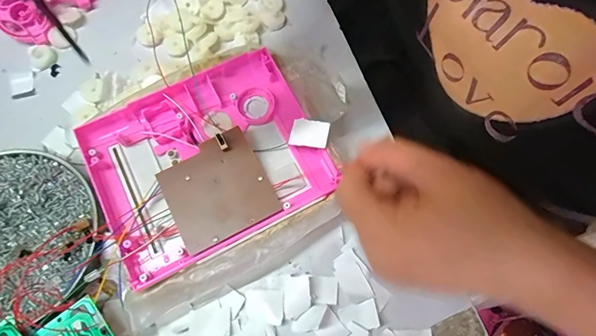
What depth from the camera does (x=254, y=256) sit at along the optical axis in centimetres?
25.7

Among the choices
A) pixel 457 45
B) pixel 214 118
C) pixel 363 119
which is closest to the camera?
pixel 457 45

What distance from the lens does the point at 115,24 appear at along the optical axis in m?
0.355

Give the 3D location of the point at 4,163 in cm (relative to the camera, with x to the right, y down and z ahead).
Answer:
(-23.3, -0.4, 28.4)

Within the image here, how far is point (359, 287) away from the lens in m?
0.279

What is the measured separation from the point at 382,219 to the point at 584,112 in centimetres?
10.9

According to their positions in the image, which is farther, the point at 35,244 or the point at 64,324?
the point at 35,244

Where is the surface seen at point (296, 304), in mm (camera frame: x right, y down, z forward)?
(-1, 104, 274)

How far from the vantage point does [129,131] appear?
282mm

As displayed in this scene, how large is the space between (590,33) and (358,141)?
0.179 m

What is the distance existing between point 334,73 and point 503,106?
0.170 metres

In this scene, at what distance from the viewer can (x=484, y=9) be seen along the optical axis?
18.6 cm

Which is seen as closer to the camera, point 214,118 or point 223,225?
point 223,225

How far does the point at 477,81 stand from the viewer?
0.679 feet

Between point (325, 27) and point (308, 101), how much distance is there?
0.104m

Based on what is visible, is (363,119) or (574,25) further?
(363,119)

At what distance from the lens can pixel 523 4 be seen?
0.173 meters

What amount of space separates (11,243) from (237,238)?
18.0 cm

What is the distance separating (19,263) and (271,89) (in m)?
0.236

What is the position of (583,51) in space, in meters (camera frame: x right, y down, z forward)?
(0.129, -0.053, 0.162)

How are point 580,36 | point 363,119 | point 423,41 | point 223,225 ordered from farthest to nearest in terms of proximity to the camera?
point 363,119
point 223,225
point 423,41
point 580,36

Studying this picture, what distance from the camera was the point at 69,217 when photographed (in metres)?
0.287

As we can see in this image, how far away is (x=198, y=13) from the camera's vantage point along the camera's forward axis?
35.2 centimetres
